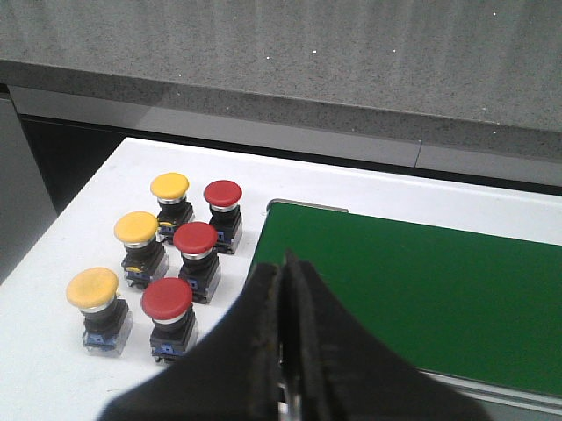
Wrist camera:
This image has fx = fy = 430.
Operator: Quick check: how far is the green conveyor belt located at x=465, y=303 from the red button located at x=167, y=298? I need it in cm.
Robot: 23.5 centimeters
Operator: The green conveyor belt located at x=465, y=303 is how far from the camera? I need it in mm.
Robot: 345 millimeters
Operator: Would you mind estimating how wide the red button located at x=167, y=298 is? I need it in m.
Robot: 0.038 meters
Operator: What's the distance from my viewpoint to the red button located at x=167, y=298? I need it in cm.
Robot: 33.5 centimeters
